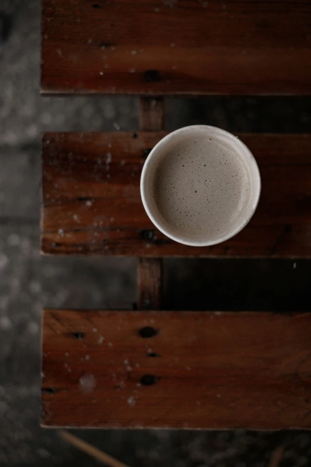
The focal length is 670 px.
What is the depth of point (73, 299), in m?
0.66
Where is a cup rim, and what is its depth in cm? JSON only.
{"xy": [160, 147], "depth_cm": 47.2}
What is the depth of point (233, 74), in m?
0.52
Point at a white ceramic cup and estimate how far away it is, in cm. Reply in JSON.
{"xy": [159, 156], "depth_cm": 48.7}
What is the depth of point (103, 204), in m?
0.52
